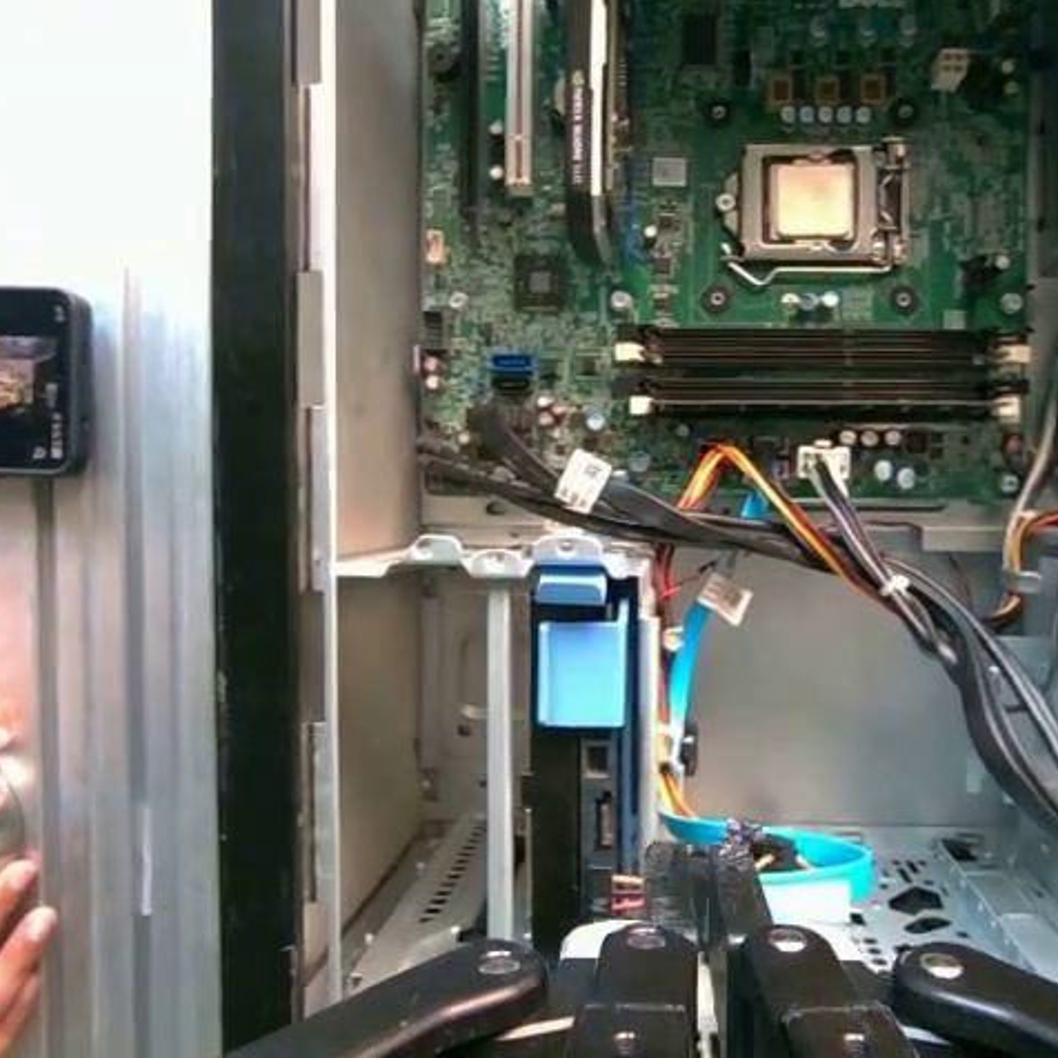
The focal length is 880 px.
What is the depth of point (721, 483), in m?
0.338
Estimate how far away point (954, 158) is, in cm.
34.9
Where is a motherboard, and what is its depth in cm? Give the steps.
Position in the image: (727, 214)
Edges: (425, 240), (1025, 249)
Size in the image = √((1025 - 425)² + (249 - 240)²) = 600 px
Physical size ≈ 24.0 cm
Depth = focal length · physical size / size in the image = 880 · 24.0 / 600 = 35.2 cm
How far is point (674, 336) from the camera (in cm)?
34.6
